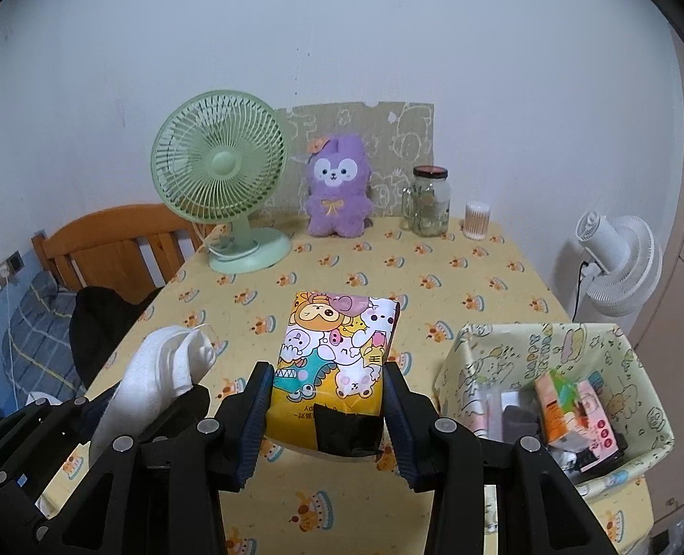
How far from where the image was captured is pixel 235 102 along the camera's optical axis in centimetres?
35.0

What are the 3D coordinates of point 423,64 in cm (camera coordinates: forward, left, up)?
(49.7, -18.4, 46.7)

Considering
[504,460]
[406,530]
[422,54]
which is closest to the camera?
[504,460]

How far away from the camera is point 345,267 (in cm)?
50.5

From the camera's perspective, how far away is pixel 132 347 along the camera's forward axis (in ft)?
1.15

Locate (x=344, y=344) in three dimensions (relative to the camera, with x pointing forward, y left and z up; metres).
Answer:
(0.120, -0.001, -0.028)

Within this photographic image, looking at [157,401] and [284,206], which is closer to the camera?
[157,401]

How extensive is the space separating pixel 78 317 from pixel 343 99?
0.90 m

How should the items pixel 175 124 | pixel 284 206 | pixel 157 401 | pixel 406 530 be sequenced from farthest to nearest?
1. pixel 284 206
2. pixel 175 124
3. pixel 406 530
4. pixel 157 401

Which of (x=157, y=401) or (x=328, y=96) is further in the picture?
(x=328, y=96)

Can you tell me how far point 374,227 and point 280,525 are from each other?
57.6cm

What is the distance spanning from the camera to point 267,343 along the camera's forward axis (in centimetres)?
35.8

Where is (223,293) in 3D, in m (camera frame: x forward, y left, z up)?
(0.461, 0.198, -0.026)

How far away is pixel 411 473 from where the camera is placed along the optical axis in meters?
0.07

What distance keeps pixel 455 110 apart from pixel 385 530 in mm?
727

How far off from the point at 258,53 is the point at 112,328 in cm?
81.8

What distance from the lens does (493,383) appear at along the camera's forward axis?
0.24m

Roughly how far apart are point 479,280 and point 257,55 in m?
0.65

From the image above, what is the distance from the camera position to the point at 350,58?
1.645 feet

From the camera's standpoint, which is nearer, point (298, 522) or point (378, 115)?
point (298, 522)

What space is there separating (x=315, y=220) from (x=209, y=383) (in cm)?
39.8

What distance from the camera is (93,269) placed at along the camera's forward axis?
2.567 feet

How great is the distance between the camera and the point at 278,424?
0.10 meters
